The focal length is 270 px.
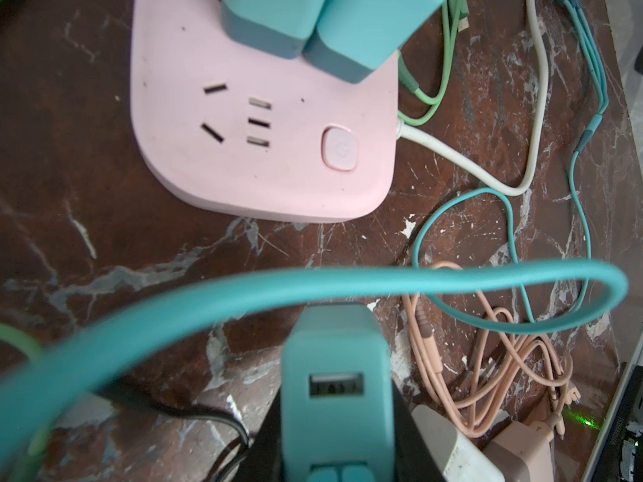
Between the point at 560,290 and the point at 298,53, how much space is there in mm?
294

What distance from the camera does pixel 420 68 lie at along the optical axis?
0.17m

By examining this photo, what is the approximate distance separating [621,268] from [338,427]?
437 millimetres

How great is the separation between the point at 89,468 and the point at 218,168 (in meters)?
0.11

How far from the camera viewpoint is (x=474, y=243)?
187 mm

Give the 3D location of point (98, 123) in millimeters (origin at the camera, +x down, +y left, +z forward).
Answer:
(-39, 79, 102)

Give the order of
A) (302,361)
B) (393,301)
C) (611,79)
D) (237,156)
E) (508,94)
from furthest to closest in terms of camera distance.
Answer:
(611,79) → (508,94) → (393,301) → (237,156) → (302,361)

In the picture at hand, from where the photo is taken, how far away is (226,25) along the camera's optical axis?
0.09 m

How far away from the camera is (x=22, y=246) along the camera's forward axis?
0.308ft

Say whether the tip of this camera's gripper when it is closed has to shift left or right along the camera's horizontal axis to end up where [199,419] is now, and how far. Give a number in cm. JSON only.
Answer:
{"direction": "left", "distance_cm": 5.5}

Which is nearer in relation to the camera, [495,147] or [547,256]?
[495,147]

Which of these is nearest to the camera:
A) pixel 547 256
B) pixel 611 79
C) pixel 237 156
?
pixel 237 156

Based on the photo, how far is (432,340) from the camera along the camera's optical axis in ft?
0.49

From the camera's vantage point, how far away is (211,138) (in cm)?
8.9

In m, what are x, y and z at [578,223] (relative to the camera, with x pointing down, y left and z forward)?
(-0.017, -0.265, 0.257)

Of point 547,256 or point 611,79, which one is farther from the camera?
point 611,79

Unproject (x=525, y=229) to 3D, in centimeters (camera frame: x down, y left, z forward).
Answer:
(-0.9, -17.3, 21.5)

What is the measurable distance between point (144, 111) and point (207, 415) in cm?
10.7

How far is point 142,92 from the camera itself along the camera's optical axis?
0.08m

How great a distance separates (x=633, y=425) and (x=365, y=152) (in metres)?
0.43

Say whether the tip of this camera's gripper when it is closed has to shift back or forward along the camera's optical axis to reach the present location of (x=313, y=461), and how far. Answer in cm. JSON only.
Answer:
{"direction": "back", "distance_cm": 3.4}

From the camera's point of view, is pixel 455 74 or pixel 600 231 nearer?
pixel 455 74

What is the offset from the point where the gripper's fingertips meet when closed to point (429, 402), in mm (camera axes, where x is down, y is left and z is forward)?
(44, -61, 71)

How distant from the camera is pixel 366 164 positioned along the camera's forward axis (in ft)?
0.37

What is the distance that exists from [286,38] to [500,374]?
0.718 ft

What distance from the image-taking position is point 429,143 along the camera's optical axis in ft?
0.48

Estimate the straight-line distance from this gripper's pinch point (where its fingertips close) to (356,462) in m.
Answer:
0.04
